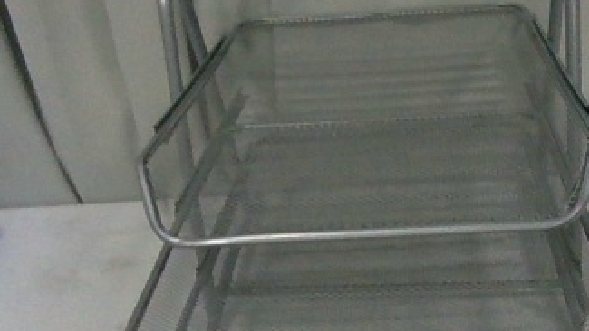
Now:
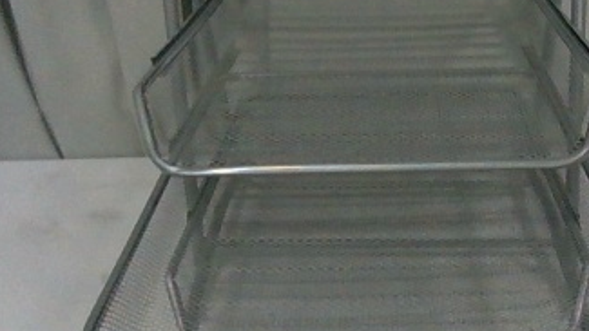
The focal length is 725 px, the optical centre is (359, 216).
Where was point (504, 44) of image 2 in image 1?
[508, 79]
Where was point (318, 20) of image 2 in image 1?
[322, 63]
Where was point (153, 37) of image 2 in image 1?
[162, 86]
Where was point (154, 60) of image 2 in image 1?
[157, 128]
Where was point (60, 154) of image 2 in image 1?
[78, 199]
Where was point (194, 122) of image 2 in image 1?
[199, 182]
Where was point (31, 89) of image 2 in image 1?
[48, 139]
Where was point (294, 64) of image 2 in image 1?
[301, 106]
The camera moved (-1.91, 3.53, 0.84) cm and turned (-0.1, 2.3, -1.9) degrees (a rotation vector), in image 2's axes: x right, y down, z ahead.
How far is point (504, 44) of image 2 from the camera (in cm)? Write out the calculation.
Same point in image 1: (508, 79)
Lens distortion: small
Without the rotation = (508, 79) rotated by (0.1, -2.3, 1.9) degrees = (482, 83)
Disparity in y = 83 - 44 = 39 px
Pixels from centre = 83 - 216 = -133 px
Depth = (focal length · move down - pixels from centre · move ahead) / disparity = (725 · 3.53 - (-133) · 0.84) / 39 = (2559.25 - (-111.72)) / 39 = 2670.97 / 39 = 68.5 cm
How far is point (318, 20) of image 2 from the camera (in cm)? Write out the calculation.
Same point in image 1: (322, 63)
Lens distortion: small
Without the rotation = (322, 63) rotated by (0.1, -2.3, 1.9) degrees = (298, 60)
Disparity in y = 60 - 20 = 40 px
Pixels from centre = 60 - 216 = -156 px
Depth = (focal length · move down - pixels from centre · move ahead) / disparity = (725 · 3.53 - (-156) · 0.84) / 40 = (2559.25 - (-131.04)) / 40 = 2690.29 / 40 = 67.3 cm
